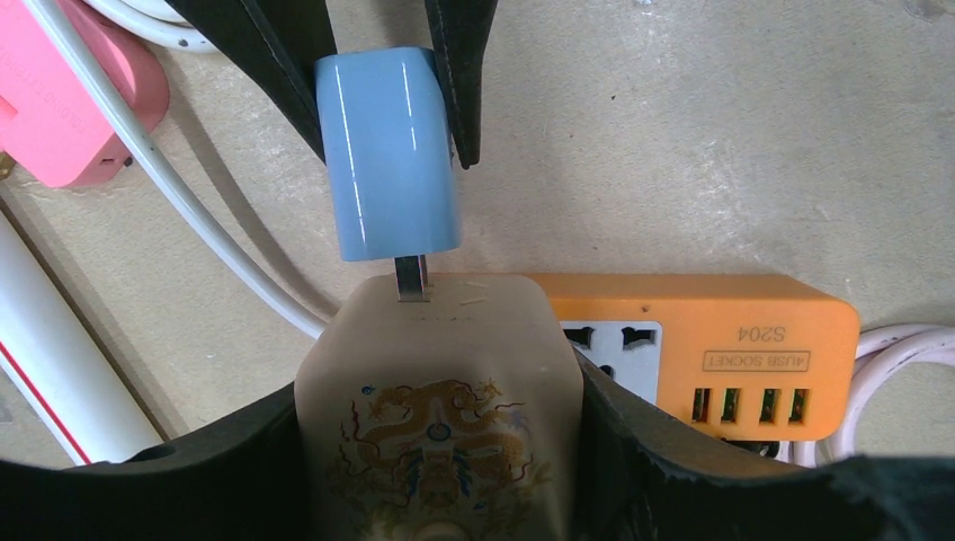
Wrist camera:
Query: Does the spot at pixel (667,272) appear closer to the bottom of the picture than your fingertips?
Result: No.
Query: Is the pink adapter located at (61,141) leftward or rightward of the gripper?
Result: Left.
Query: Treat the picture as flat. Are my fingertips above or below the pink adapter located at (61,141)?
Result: Below.
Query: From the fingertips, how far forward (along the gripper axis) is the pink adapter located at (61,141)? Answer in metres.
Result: Approximately 0.056m.
